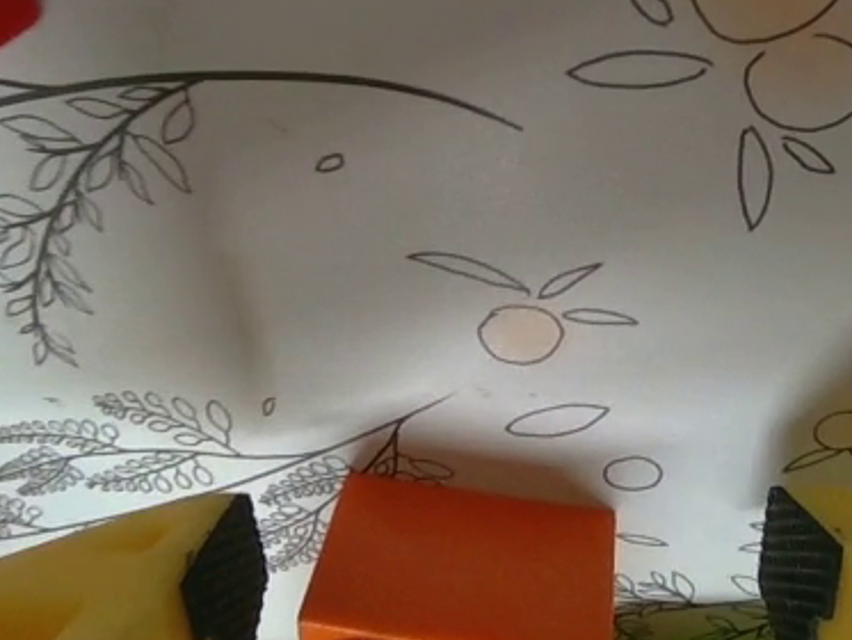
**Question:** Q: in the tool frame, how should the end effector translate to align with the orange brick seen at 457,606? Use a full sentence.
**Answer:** To face the orange brick seen at 457,606 head-on, the hand should translate 0.6 cm to the left and 0.5 cm down.

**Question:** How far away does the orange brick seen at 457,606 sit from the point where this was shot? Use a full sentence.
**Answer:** From the lens, the orange brick seen at 457,606 is about 9.1 cm away.

